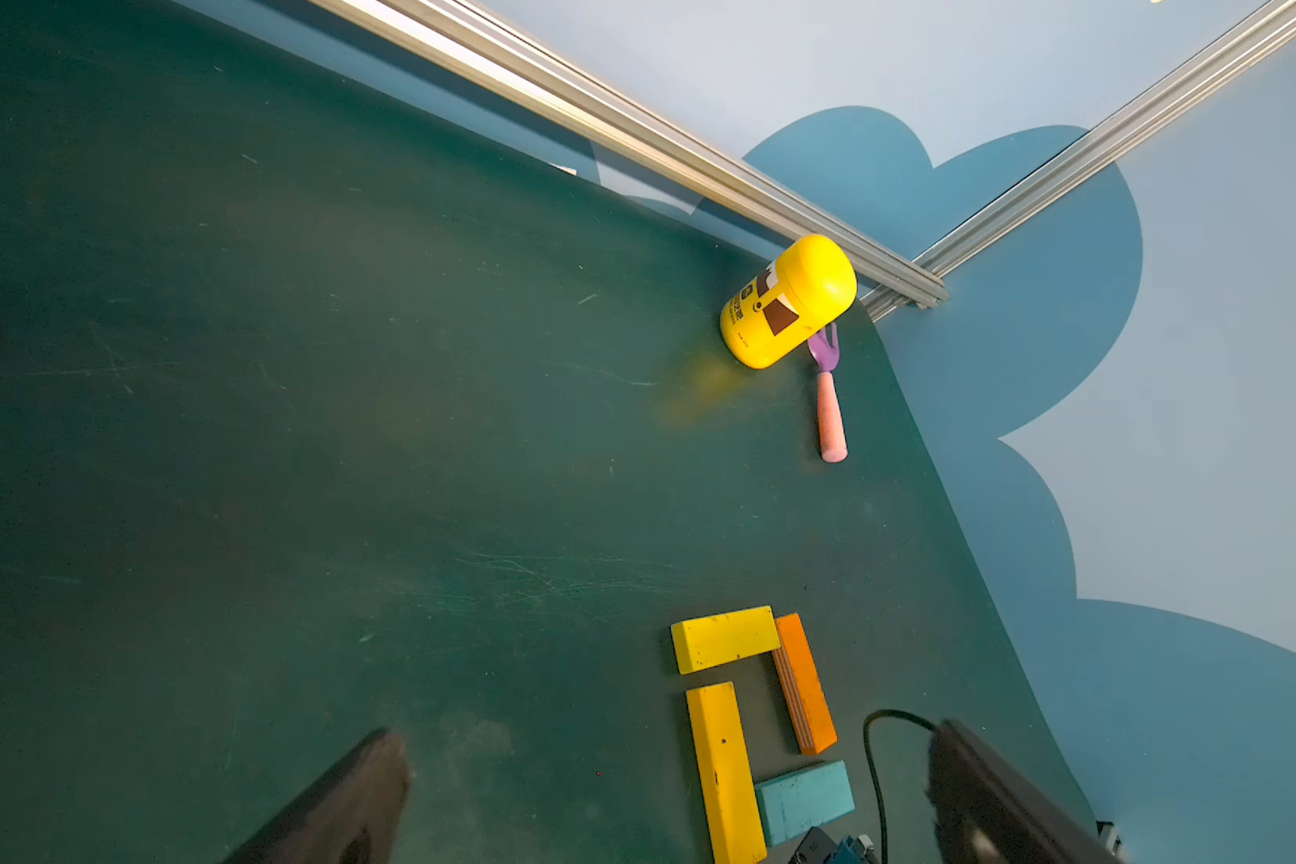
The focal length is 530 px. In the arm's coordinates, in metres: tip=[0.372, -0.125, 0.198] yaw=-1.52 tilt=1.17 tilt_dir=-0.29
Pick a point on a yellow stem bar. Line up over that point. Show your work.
Yellow stem bar: pixel (728, 797)
Where the gripper would land: (391, 763)
Error right in the image ≈ 0.180 m
Error up in the image ≈ -0.012 m
Image right, in the arm's axes = (cos(yaw), sin(yaw)) = (cos(-1.52), sin(-1.52)) = (0.051, -0.999)
Image up, in the arm's axes = (-sin(yaw), cos(yaw)) = (0.999, 0.051)
Move = error right × image right + error up × image up = 0.180 × (0.051, -0.999) + (-0.012) × (0.999, 0.051) = (-0.003, -0.180) m
Target = tip + move = (0.372, -0.125) + (-0.003, -0.180) = (0.369, -0.305) m
Length of the move = √((-0.003)² + (-0.180)²) = 0.180 m
Lined up before the move (within 0.02 m)? 0.180 ≥ 0.02, so no
